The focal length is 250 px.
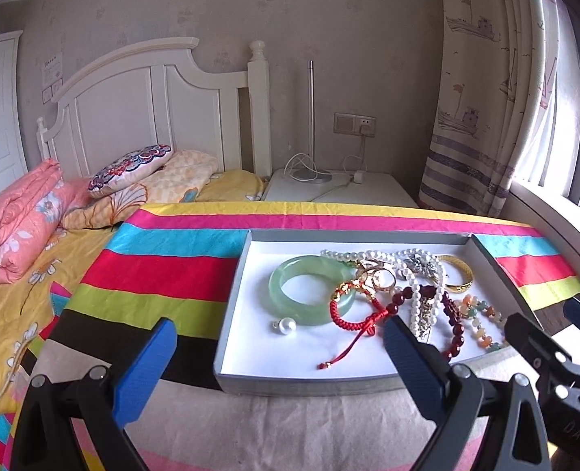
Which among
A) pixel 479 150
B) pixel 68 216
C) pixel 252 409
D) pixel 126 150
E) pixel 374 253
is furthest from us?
pixel 126 150

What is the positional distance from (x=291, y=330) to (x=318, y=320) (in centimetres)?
2.4

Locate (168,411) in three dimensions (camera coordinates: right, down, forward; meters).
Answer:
(-0.084, 0.122, 0.128)

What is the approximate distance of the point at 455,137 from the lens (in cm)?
63.0

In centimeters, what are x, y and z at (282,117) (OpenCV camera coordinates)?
(-2.5, -48.2, 94.7)

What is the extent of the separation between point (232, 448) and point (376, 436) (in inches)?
3.67

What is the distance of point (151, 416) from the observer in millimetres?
121

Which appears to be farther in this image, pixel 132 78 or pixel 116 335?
pixel 132 78

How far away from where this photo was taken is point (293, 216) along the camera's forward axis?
0.37 meters

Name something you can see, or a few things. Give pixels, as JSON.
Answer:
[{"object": "shallow grey tray", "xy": [236, 307]}]

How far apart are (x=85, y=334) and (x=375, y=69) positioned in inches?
44.47

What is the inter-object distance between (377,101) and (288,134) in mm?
399

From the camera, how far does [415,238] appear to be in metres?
0.28

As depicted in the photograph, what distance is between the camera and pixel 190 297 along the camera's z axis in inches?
8.92

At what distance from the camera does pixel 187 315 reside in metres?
0.21

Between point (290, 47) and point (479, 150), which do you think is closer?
point (479, 150)

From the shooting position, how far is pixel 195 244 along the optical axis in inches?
11.98

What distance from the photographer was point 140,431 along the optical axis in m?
0.11
